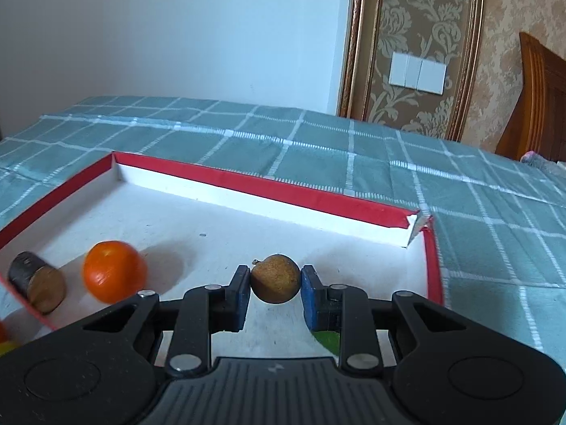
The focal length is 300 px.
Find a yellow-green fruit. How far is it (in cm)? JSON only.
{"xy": [276, 275], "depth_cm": 12.6}
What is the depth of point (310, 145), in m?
0.42
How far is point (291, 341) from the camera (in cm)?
17.1
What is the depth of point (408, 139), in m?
0.49
